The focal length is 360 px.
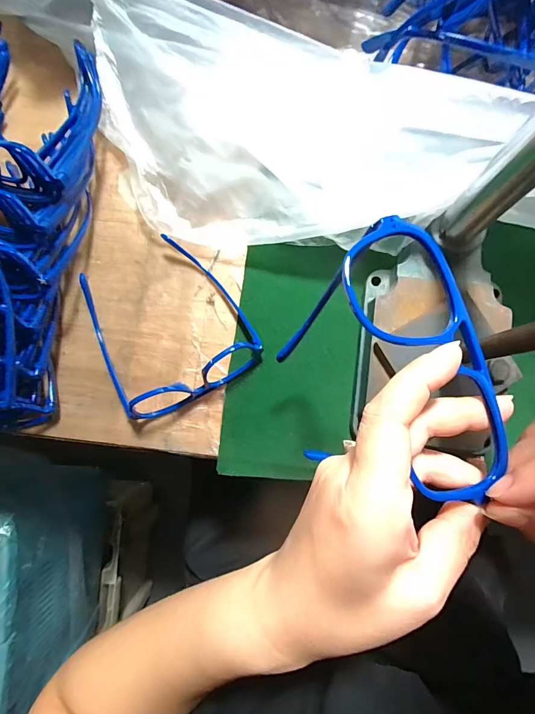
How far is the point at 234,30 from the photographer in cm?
27.9

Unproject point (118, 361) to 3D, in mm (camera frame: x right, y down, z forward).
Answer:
(-133, 5, 325)

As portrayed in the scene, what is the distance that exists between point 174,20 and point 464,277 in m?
0.30

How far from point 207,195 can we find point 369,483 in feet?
0.92

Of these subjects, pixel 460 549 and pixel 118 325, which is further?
pixel 118 325

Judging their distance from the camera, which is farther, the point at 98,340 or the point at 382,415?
the point at 98,340

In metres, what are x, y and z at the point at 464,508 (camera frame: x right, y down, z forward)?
(0.081, 0.063, 0.145)

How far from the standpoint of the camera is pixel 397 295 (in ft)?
0.94

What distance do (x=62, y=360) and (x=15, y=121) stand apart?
0.758 feet

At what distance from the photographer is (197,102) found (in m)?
0.30

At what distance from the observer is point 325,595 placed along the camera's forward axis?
0.13 meters

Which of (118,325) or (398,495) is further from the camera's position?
(118,325)

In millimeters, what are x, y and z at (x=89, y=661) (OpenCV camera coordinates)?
(-110, 188, 218)

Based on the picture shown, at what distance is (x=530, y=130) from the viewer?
18.1 cm

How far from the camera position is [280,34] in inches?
10.76

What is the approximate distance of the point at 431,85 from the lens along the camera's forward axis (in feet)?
0.84

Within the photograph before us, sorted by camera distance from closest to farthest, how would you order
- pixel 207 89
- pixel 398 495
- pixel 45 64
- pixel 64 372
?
pixel 398 495 < pixel 207 89 < pixel 64 372 < pixel 45 64

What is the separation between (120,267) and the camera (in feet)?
1.09

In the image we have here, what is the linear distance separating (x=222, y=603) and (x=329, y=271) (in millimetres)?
259

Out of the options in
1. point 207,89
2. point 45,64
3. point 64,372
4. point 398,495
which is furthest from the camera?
point 45,64

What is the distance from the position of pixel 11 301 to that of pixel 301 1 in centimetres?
37.5

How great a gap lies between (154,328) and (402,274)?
21.7 cm

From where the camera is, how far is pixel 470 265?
29.2 cm
